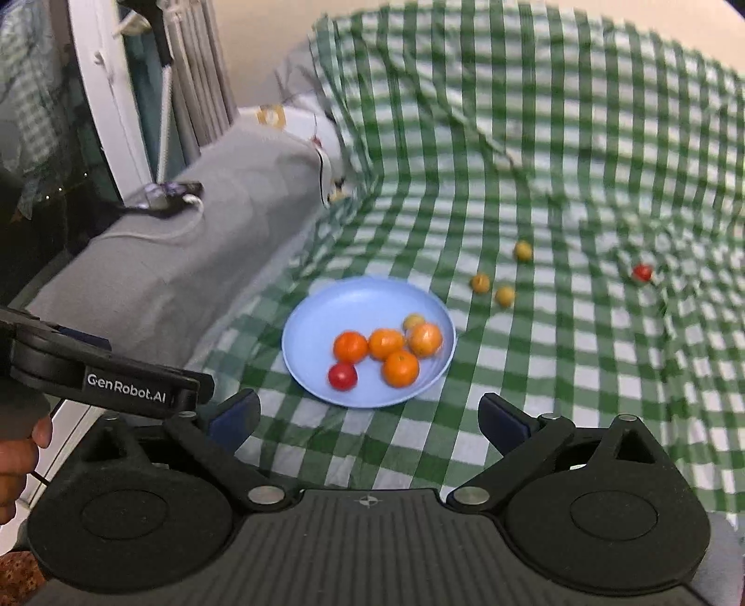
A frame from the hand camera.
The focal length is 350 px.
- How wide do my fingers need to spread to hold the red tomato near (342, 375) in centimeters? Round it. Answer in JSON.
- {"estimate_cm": 3}
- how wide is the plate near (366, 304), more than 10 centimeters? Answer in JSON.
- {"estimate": true}
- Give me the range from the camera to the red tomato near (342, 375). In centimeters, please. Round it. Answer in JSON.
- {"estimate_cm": 36}
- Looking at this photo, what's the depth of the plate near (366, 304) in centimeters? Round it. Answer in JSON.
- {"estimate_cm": 45}
